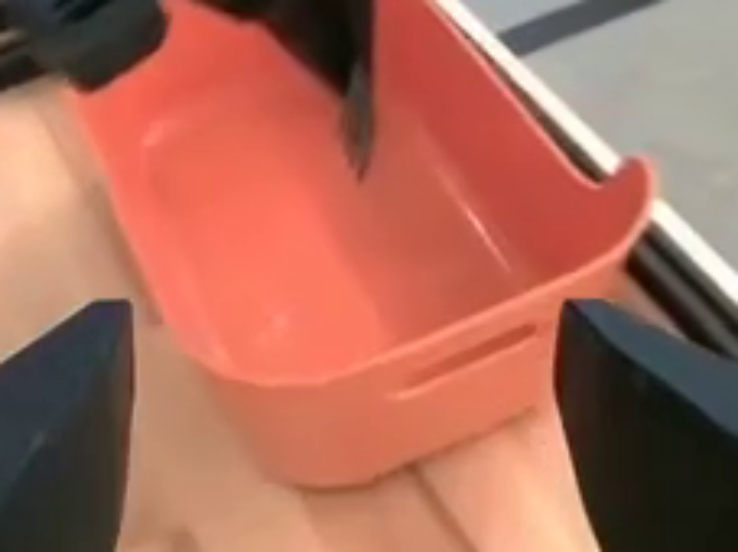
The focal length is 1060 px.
Query: The point at (547, 410) is how far from the camera?
Result: Its depth is about 46.7 cm.
Query: Depth reading at the point at (164, 92)?
Result: Its depth is about 56.3 cm.
Query: Guess how far the point at (564, 540) is from the lens.
Result: Somewhere near 43.3 cm.
Query: Depth estimate for the point at (586, 79), please.
Result: It's roughly 178.5 cm from the lens.
